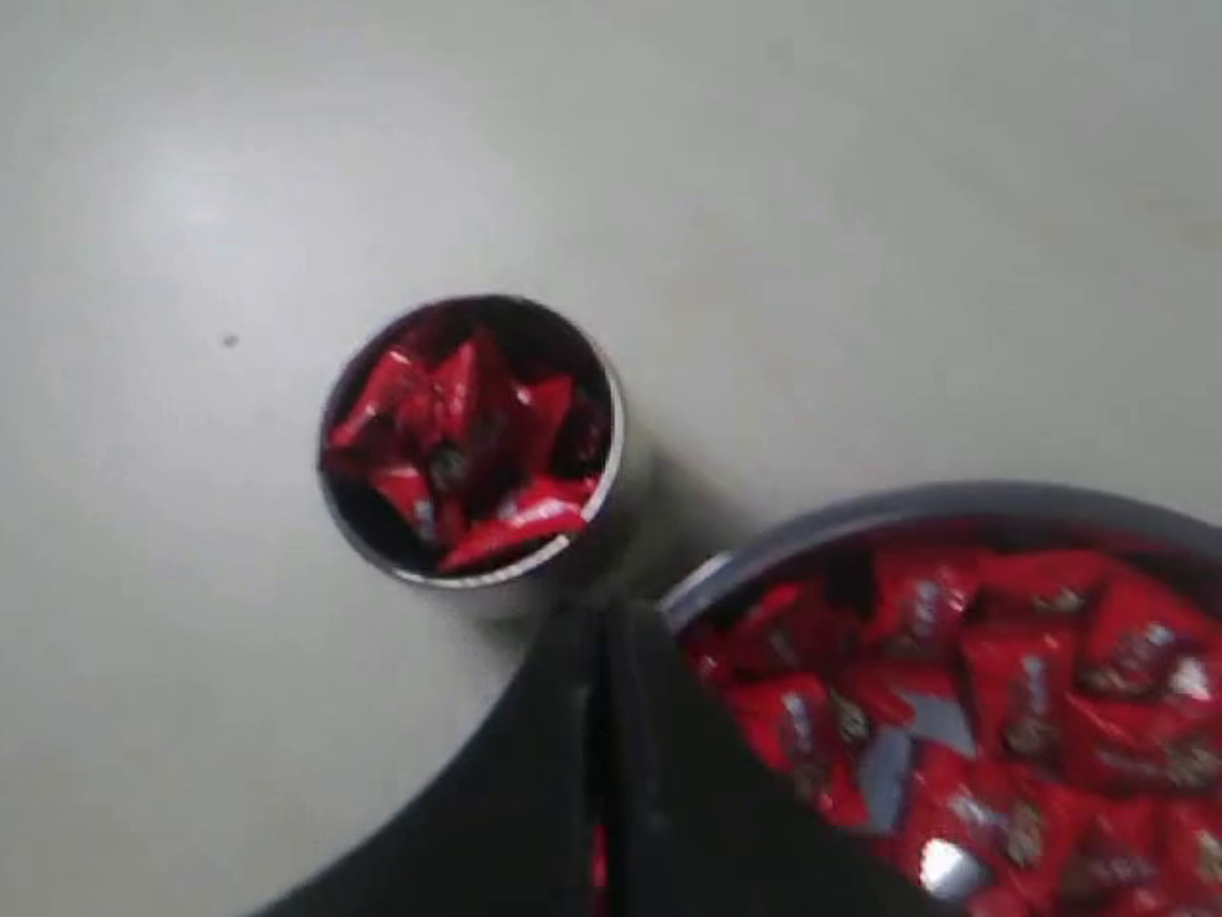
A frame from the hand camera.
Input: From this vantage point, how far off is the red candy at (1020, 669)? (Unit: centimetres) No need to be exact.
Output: 23 centimetres
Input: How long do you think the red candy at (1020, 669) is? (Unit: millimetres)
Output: 31 millimetres
